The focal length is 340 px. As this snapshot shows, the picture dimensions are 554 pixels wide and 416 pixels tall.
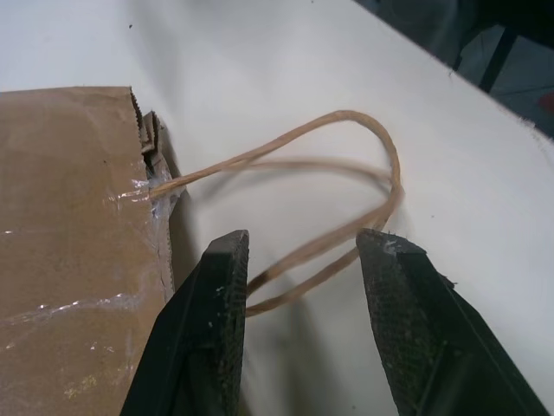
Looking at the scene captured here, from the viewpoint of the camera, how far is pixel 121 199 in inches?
5.15

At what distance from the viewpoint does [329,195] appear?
0.443 ft

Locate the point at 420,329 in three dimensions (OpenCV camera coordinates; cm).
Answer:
(2.7, 2.3, 6.4)

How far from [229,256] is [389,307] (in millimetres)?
39

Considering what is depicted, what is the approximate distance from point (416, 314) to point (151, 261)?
93 millimetres

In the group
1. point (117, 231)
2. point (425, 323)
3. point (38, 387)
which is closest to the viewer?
point (425, 323)

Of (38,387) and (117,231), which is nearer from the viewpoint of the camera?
(38,387)

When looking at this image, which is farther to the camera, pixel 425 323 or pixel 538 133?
pixel 538 133

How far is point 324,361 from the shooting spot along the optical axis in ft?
0.353

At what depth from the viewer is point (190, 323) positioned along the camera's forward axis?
6.4 centimetres

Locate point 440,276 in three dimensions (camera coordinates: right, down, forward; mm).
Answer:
(34, 14, 71)

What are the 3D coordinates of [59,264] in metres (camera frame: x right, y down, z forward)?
(-0.075, 0.019, 0.116)

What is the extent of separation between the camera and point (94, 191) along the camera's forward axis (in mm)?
129

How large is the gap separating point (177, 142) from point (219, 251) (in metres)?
0.109

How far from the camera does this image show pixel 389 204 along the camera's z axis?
124 millimetres

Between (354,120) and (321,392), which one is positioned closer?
(321,392)

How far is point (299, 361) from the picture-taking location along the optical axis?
0.111 meters

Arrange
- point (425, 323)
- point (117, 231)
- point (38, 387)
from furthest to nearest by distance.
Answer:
point (117, 231) → point (38, 387) → point (425, 323)

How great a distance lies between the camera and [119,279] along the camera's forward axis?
0.387 ft

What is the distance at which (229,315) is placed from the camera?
0.068m

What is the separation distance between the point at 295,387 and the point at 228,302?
2.28 inches

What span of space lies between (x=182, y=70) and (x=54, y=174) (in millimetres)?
101

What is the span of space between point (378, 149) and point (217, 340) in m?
0.102
